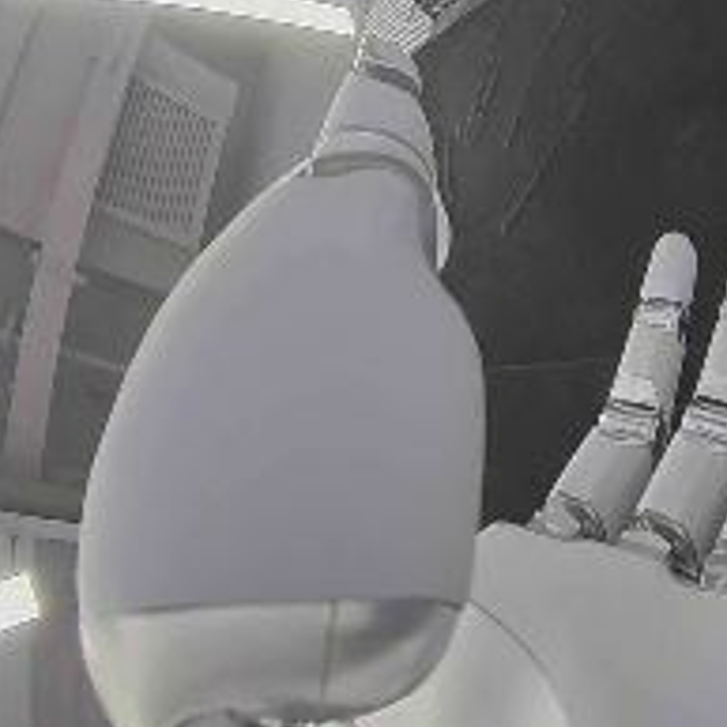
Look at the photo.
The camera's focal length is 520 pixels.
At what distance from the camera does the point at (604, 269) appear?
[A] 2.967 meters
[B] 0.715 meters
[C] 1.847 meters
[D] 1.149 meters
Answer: B
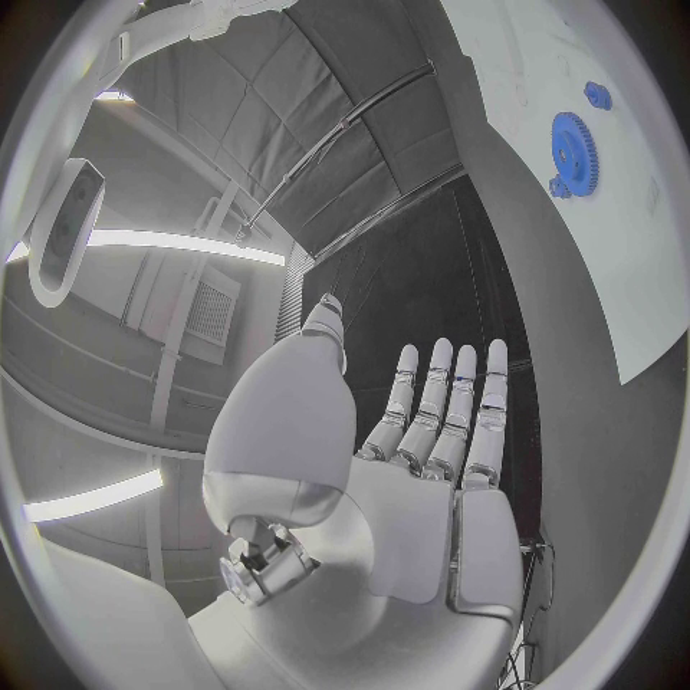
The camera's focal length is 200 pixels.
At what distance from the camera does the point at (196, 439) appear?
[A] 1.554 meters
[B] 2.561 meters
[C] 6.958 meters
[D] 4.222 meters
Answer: A
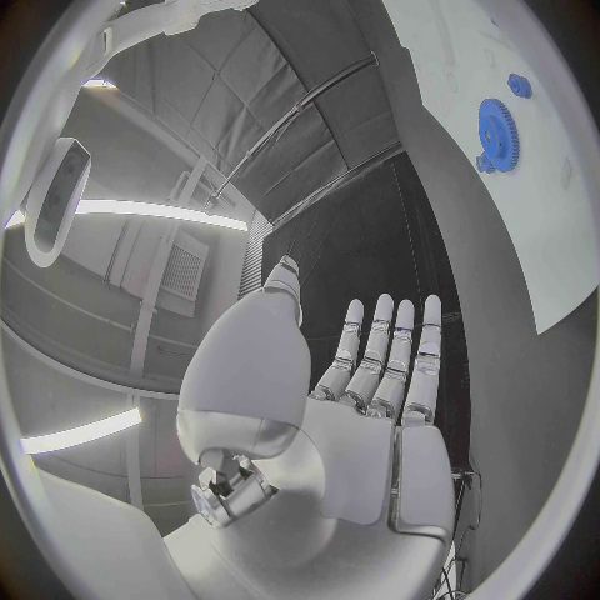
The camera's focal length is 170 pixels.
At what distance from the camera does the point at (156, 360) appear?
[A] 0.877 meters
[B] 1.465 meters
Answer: B
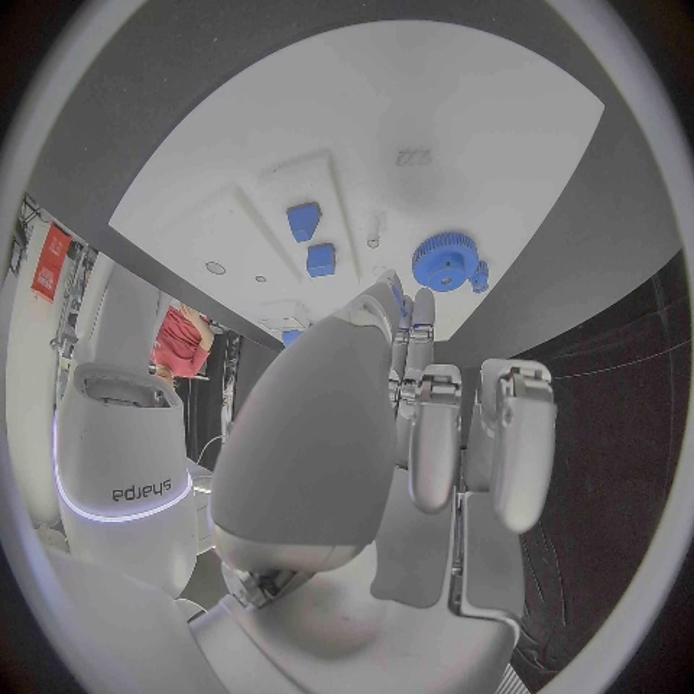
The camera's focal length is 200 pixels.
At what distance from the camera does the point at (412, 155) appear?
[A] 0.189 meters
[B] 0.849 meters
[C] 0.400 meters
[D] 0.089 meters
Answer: D
